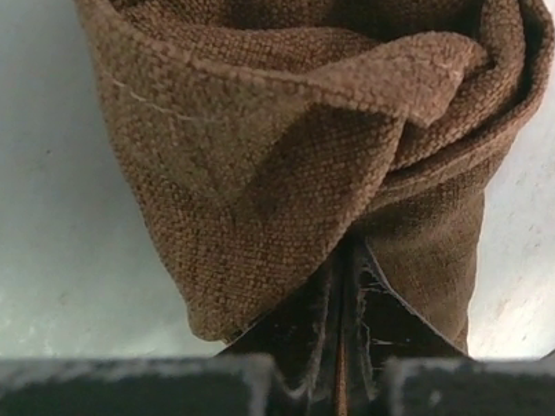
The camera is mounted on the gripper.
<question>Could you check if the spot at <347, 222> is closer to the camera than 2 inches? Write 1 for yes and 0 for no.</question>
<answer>0</answer>
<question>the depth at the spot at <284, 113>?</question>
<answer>About 3.0 inches</answer>
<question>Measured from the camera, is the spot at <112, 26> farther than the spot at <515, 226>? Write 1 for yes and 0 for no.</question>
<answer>0</answer>
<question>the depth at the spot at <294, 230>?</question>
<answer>About 3.5 inches</answer>
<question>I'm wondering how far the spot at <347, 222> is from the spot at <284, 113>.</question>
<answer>About 0.8 inches</answer>
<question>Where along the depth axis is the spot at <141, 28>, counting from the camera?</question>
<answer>About 3.3 inches</answer>
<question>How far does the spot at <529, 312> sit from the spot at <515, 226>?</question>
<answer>About 5.2 inches</answer>
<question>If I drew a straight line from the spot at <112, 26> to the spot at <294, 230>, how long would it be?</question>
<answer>About 1.5 inches</answer>
